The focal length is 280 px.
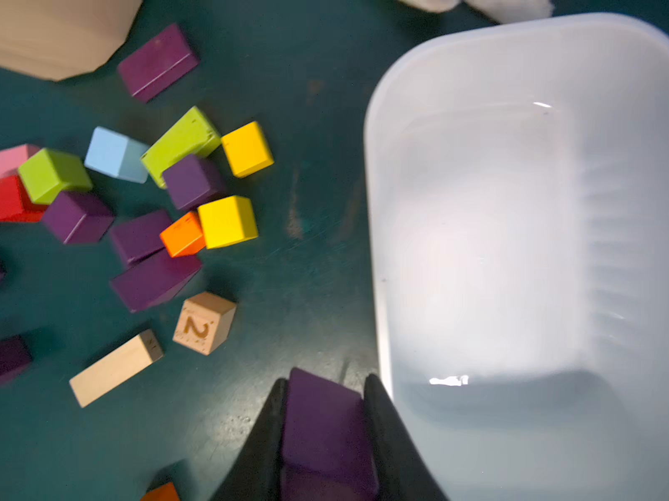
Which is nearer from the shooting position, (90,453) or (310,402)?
(310,402)

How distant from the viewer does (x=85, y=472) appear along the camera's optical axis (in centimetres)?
24.4

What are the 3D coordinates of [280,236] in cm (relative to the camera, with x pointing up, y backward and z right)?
(1.2, -22.5, -4.4)

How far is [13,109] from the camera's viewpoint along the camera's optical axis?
0.235 m

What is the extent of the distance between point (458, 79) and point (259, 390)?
0.841ft

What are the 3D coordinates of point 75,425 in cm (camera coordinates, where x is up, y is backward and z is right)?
(-14.4, -24.3, -23.0)

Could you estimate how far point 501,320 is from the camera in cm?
21.4

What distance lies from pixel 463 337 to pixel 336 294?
0.098 meters

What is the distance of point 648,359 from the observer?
18.0 centimetres

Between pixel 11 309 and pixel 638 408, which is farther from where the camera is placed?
pixel 11 309

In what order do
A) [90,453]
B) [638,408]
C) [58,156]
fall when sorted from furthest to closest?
[90,453] > [58,156] > [638,408]

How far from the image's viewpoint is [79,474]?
0.801 ft

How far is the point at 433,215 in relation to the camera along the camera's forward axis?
21.3 centimetres

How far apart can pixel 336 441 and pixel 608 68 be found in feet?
0.759

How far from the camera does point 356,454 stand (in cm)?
7.4

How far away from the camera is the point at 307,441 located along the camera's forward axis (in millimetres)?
72

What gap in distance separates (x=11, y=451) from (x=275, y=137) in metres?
0.355

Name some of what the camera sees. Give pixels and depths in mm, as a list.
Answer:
- held brick [324,429]: 77 mm
- bin [483,242]: 212 mm
